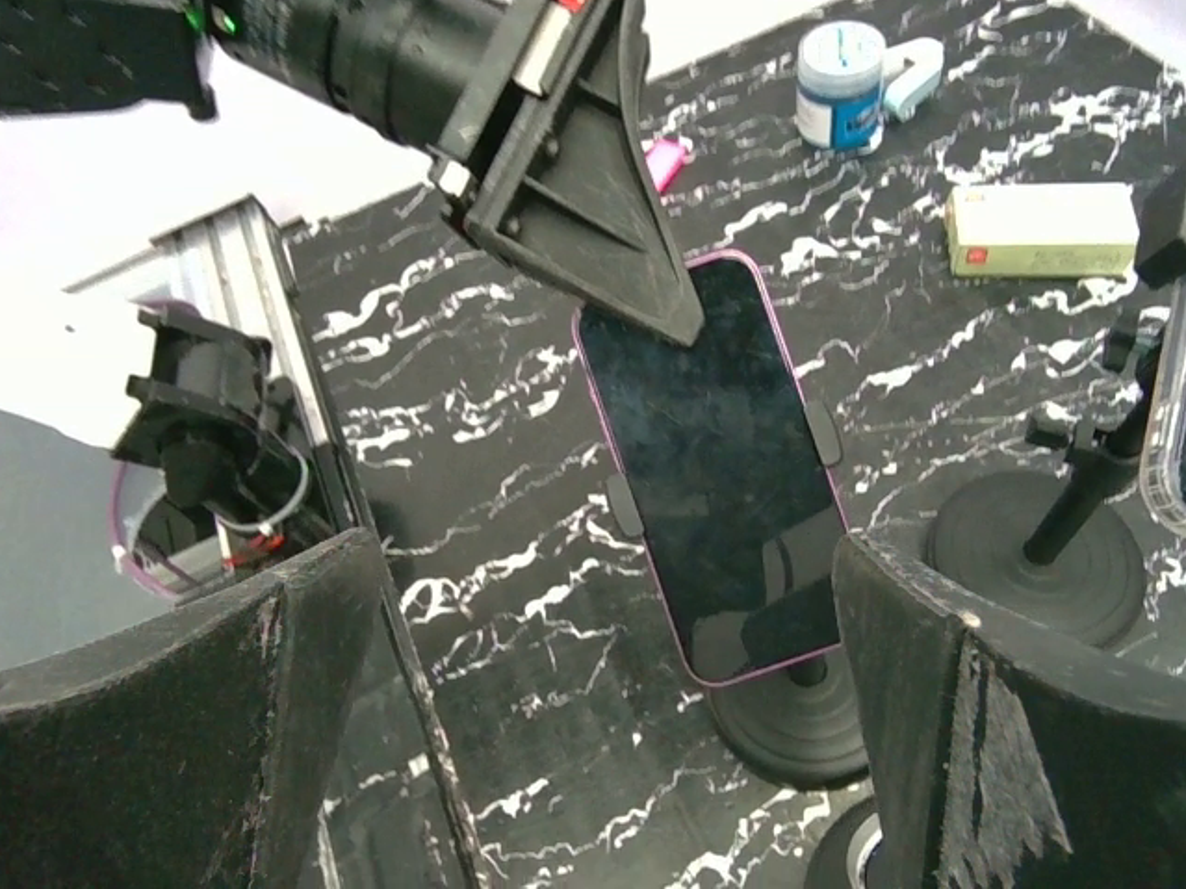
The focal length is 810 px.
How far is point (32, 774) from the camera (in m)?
0.064
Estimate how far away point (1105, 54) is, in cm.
65.4
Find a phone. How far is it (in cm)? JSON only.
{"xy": [717, 438], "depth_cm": 28.4}
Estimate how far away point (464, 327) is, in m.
0.603
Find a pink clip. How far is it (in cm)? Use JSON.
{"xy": [669, 154], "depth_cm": 66.0}
